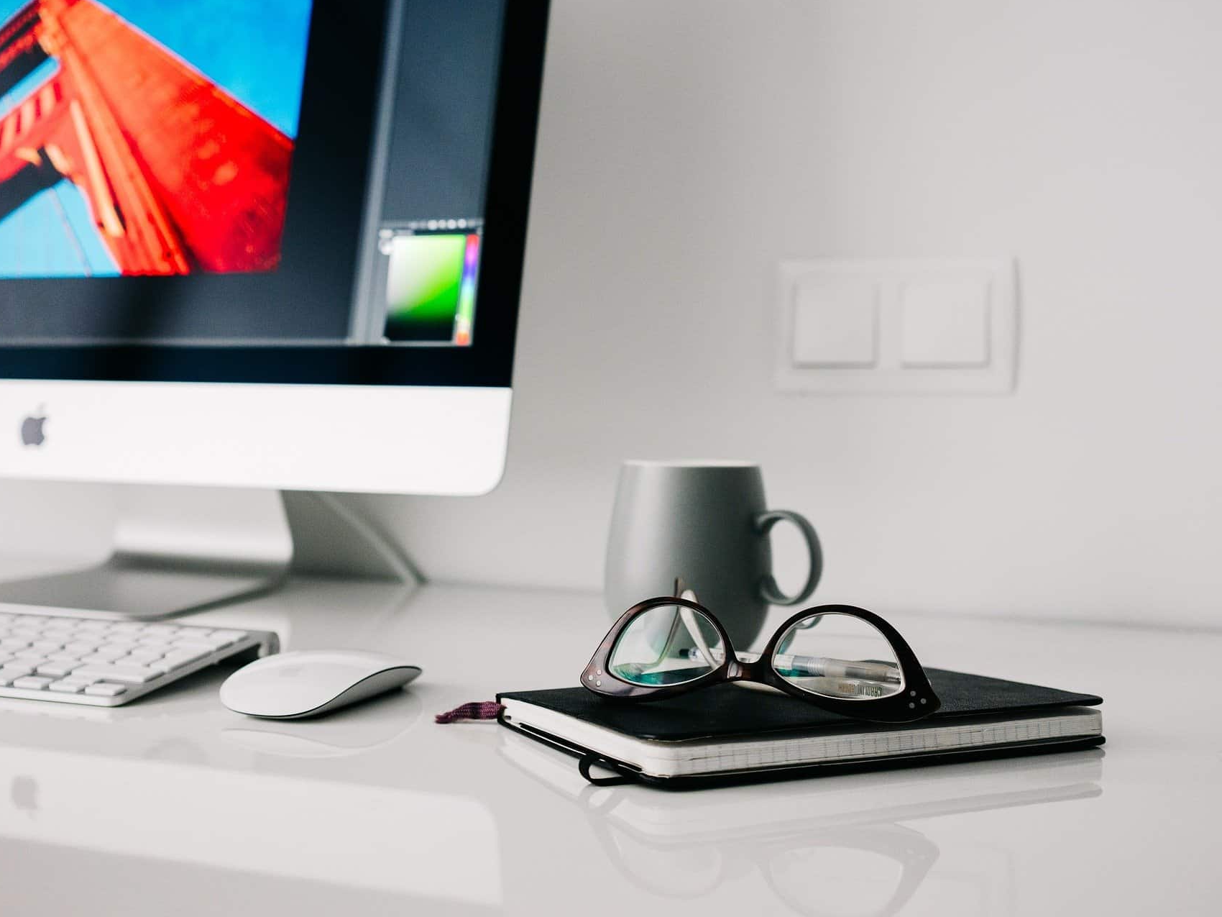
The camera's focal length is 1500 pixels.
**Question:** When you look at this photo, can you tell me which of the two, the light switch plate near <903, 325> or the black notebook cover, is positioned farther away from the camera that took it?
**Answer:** I'd go with the light switch plate.

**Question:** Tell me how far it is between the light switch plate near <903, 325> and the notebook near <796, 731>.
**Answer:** Around 18.4 inches, point to point.

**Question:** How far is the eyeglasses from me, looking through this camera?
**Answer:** Roughly 22.2 inches from the viewpoint.

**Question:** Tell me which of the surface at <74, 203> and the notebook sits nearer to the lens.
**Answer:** That's the notebook.

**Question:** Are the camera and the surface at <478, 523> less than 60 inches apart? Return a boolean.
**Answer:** true

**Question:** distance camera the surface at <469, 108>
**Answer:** Roughly 32.8 inches from the viewpoint.

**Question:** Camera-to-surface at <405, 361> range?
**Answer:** Somewhere near 32.3 inches.

